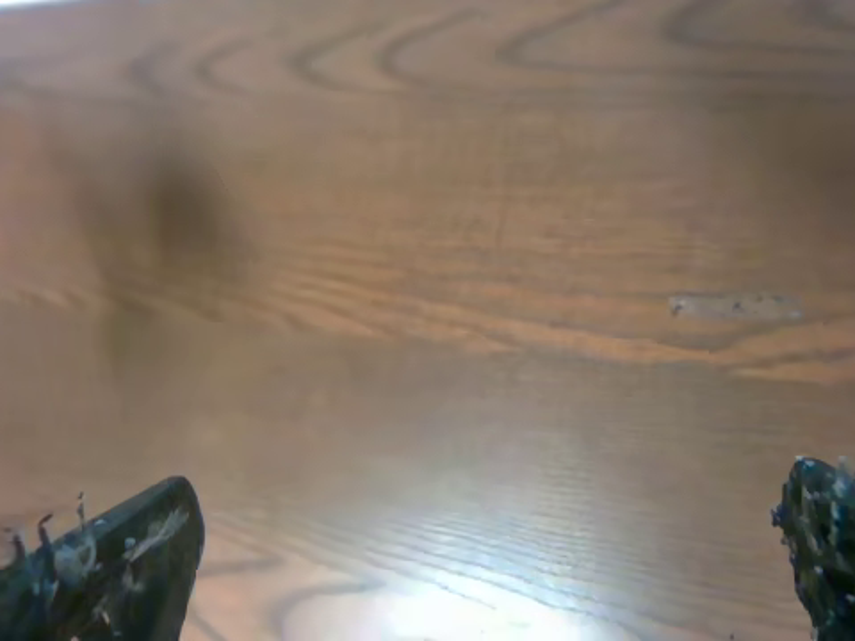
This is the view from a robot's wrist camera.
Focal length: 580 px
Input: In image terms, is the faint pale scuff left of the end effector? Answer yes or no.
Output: no
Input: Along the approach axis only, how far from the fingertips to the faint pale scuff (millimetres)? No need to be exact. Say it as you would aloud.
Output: two hundred eighty-eight millimetres
